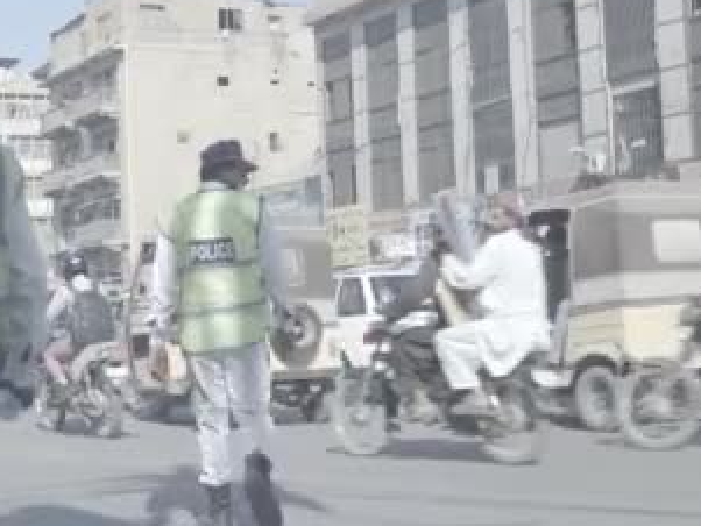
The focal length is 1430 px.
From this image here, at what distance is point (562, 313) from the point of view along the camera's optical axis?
14.0 metres

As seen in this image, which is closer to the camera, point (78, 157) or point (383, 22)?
point (383, 22)

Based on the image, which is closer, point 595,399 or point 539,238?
point 595,399

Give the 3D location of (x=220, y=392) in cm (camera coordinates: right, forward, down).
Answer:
(-64, 704, 64)

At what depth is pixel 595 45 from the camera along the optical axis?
35.1 meters

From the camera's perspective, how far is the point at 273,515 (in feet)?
22.2

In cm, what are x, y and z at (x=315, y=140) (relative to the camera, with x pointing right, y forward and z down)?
(-168, 6919, -590)

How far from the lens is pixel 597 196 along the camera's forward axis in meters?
14.6

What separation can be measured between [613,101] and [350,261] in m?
7.42

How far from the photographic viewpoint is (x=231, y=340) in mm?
6949

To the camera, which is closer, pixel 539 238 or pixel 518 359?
pixel 518 359

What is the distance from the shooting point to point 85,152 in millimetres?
68585

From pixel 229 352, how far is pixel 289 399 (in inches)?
362

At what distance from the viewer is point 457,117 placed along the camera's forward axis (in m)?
40.3

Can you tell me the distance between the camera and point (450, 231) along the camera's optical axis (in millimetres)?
11310

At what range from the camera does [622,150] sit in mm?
34476

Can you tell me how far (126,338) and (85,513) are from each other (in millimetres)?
4924

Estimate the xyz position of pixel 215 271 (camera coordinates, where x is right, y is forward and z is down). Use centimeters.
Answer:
(-66, 704, 4)

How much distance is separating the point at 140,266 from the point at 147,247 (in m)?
1.93

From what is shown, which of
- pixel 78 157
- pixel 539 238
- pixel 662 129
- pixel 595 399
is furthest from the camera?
pixel 78 157

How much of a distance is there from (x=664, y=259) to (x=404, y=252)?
984 inches

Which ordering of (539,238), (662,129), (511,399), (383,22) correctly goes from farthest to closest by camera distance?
(383,22), (662,129), (539,238), (511,399)

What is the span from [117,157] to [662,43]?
36149mm
